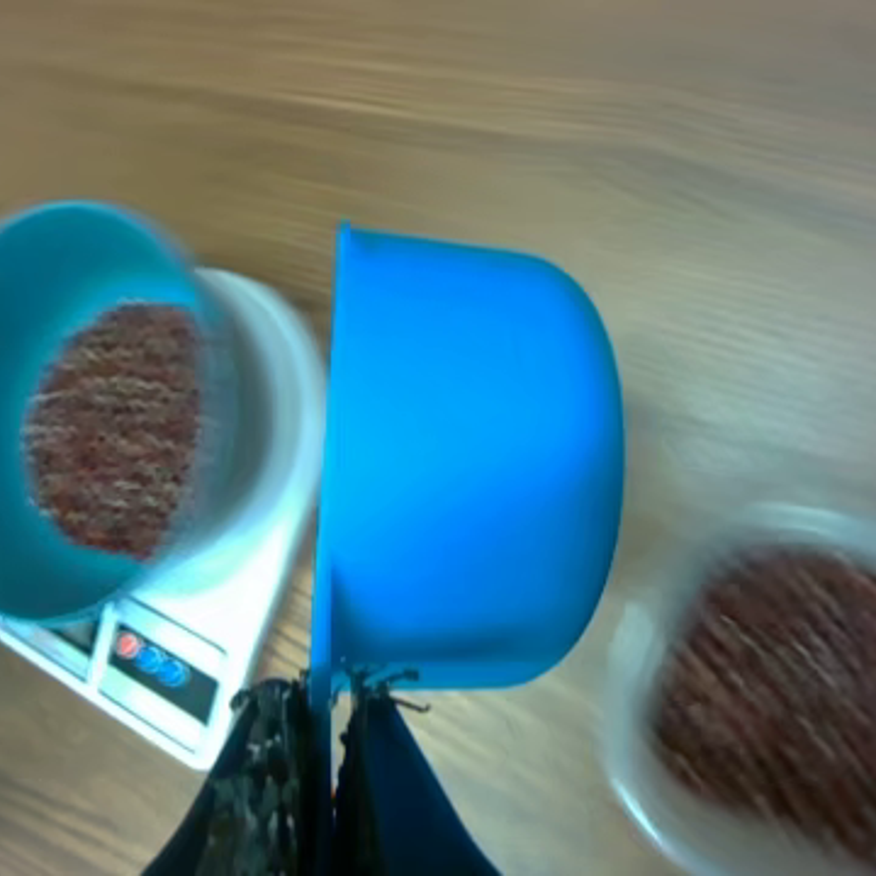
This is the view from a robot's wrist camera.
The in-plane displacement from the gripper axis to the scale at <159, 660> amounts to 8.9 cm to the left and 18.2 cm down.
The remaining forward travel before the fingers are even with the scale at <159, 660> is 22.4 cm.
